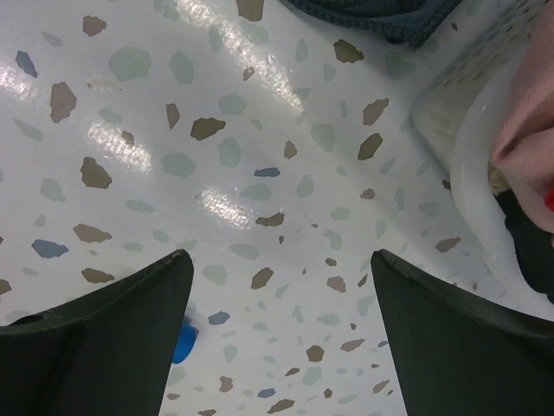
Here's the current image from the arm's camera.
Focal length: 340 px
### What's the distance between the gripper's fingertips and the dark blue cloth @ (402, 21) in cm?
12.2 cm

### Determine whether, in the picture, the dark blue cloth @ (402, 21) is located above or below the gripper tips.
above

